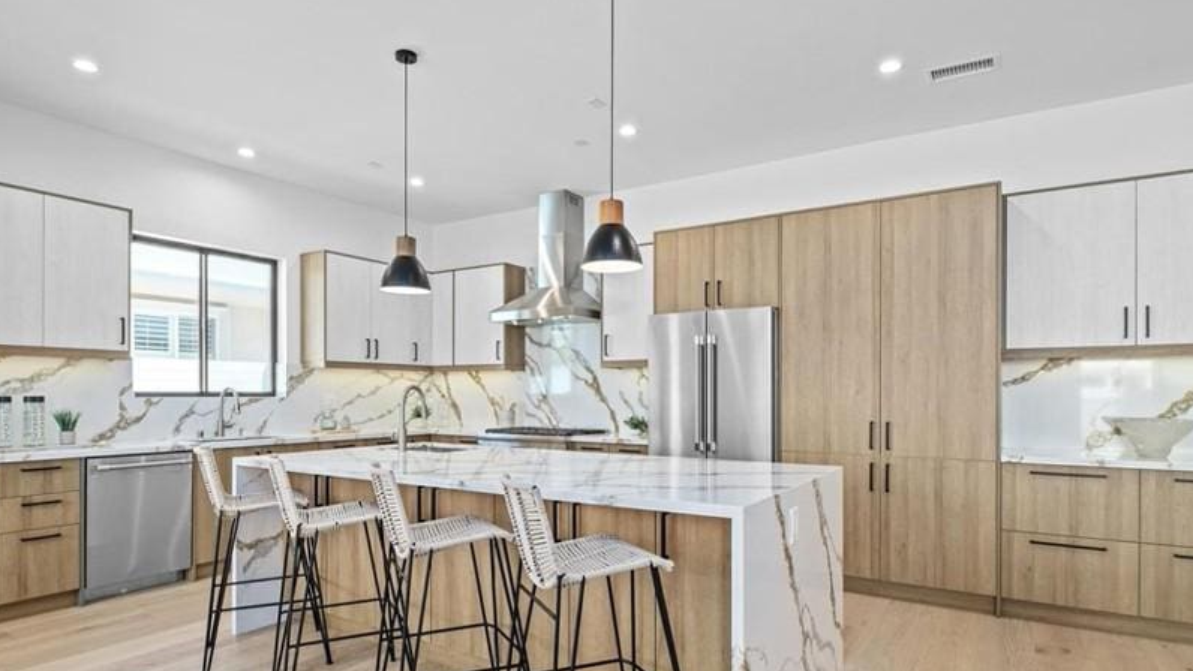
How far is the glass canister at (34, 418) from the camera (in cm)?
410.2
